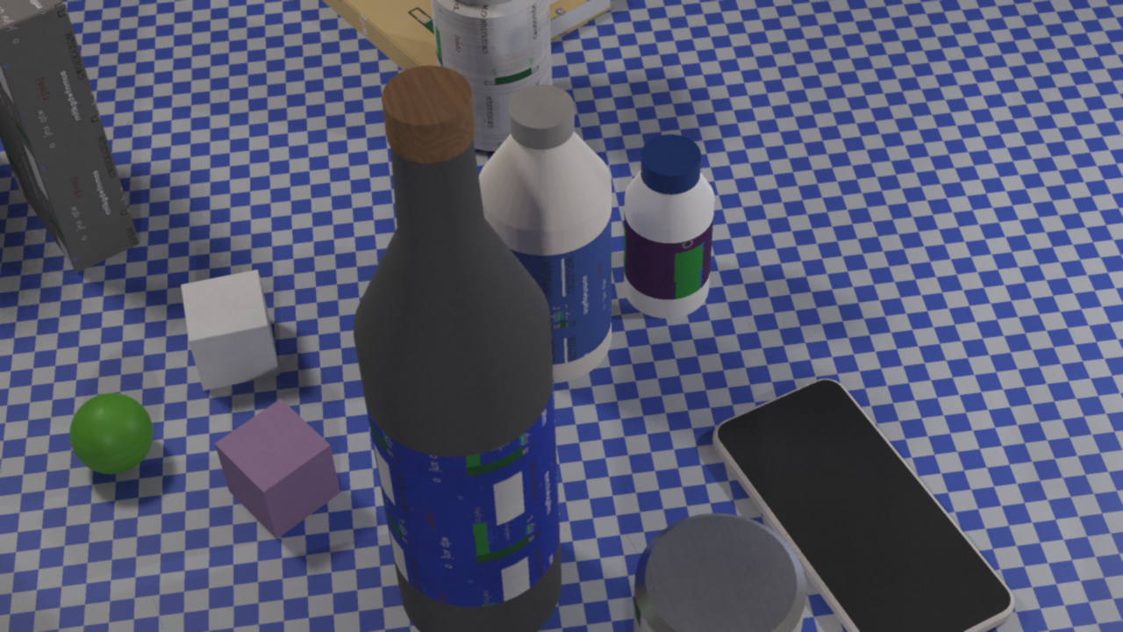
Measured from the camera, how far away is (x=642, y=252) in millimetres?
851

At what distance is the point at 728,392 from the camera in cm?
84.8

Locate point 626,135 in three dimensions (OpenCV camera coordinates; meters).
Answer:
(0.039, -0.106, 0.977)

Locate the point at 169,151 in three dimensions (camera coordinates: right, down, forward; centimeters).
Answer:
(-23.1, -9.7, 97.7)

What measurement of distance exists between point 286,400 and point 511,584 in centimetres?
19.5

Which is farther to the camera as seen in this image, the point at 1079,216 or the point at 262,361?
the point at 1079,216

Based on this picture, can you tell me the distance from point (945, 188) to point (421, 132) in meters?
0.478

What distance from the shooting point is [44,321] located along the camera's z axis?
0.891 meters

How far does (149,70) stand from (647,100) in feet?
1.013

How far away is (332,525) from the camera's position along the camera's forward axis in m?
0.800

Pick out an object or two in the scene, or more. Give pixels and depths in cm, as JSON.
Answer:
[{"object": "bottle", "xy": [668, 230], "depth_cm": 83.2}]

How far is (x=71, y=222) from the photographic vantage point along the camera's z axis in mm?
888

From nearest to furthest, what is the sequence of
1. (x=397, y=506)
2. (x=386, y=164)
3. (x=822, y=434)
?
(x=397, y=506) → (x=822, y=434) → (x=386, y=164)

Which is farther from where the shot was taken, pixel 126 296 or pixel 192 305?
pixel 126 296

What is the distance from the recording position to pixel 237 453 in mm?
781

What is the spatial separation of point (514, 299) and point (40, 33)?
0.330 m

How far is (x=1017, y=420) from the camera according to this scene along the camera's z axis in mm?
832

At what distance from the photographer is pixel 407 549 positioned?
2.319 ft
